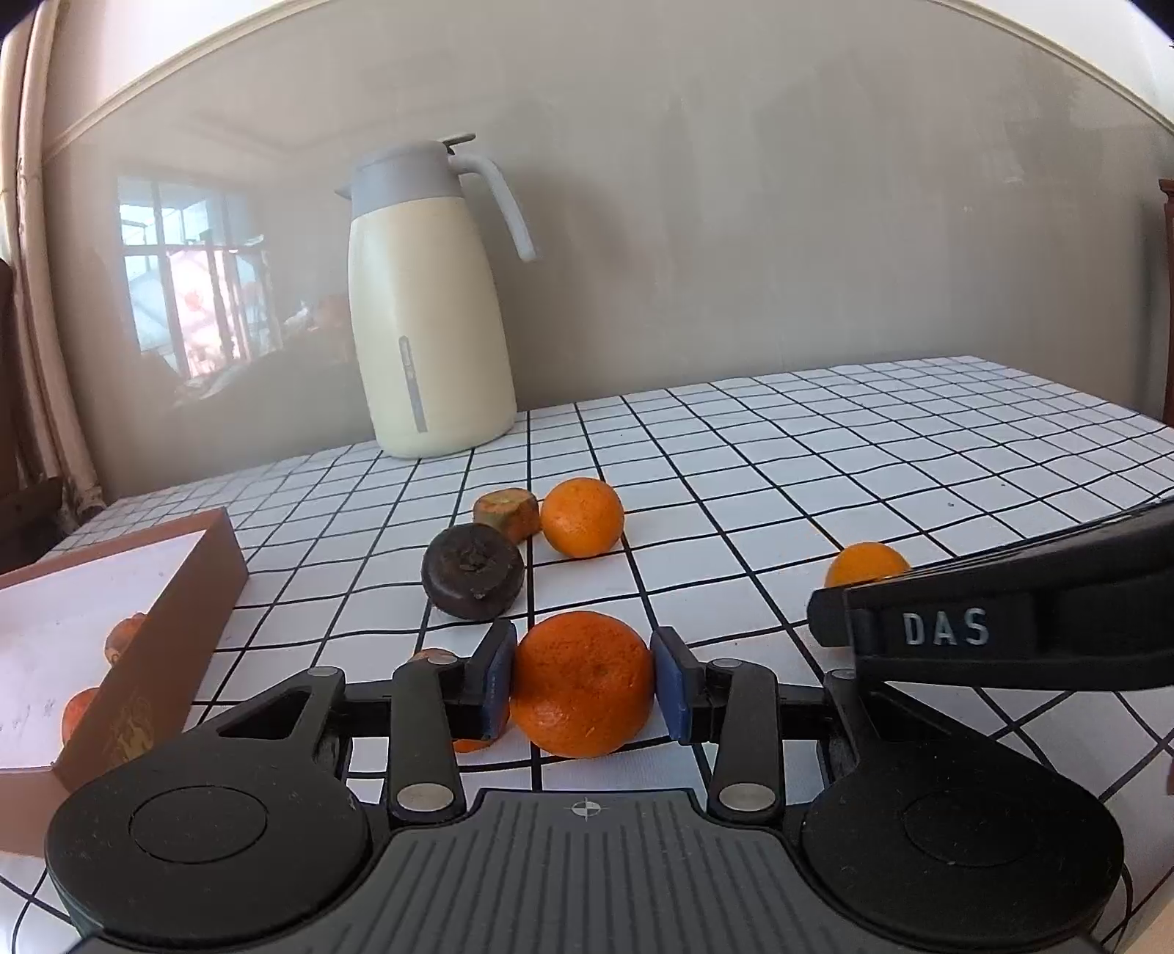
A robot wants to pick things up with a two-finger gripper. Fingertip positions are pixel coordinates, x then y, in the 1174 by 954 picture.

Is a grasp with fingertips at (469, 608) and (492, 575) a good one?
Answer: No

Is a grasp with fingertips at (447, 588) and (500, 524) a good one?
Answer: No

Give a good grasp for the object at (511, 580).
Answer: [[404, 610], [550, 570]]

